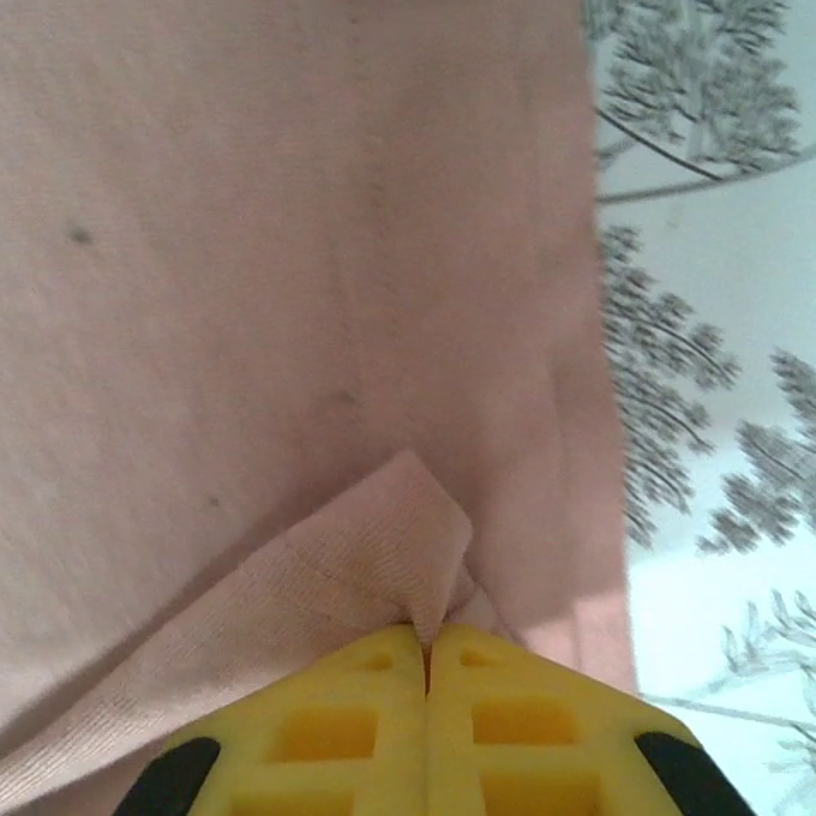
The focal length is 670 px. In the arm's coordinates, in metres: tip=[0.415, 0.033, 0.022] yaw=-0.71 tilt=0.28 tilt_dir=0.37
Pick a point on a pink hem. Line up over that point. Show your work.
Pink hem: pixel (378, 542)
Going straight down, the gripper lands at: (416, 626)
Offset right in the image ~ -0.005 m
Offset up in the image ~ 0.017 m
Image right, in the arm's axes = (cos(yaw), sin(yaw)) = (cos(-0.71), sin(-0.71)) = (0.758, -0.652)
Image up, in the arm's axes = (-sin(yaw), cos(yaw)) = (0.652, 0.758)
Move = offset right * image right + offset up * image up = -0.005 * (0.758, -0.652) + 0.017 * (0.652, 0.758) = (0.007, 0.016) m
Target = tip + move = (0.415, 0.033) + (0.007, 0.016) = (0.422, 0.049) m
Length of the move = sqrt(0.007**2 + 0.016**2) = 0.017 m
Already lined up (within 0.02 m)? 0.017 < 0.02, so yes
